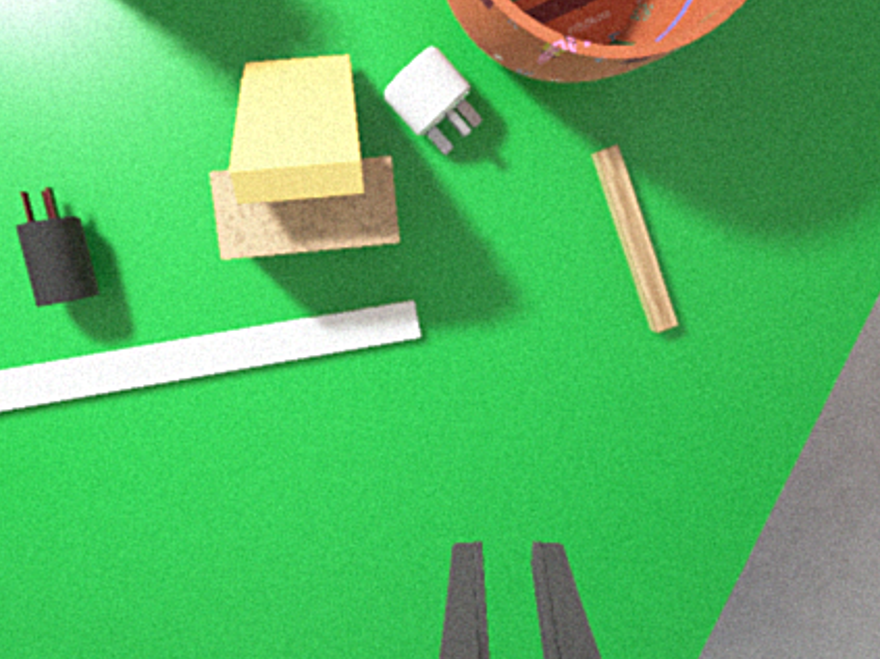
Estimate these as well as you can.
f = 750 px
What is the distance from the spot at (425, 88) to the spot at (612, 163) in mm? 117 mm
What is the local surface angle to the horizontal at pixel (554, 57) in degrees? 90°
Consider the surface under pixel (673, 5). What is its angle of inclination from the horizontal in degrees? 80°
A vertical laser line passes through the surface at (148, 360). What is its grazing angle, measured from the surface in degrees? 89°
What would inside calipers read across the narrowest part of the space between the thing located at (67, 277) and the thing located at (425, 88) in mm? 176 mm
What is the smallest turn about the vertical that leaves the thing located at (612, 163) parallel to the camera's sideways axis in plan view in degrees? 69°
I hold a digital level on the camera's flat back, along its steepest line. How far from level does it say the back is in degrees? 10°
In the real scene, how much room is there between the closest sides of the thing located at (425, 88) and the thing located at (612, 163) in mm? 68 mm
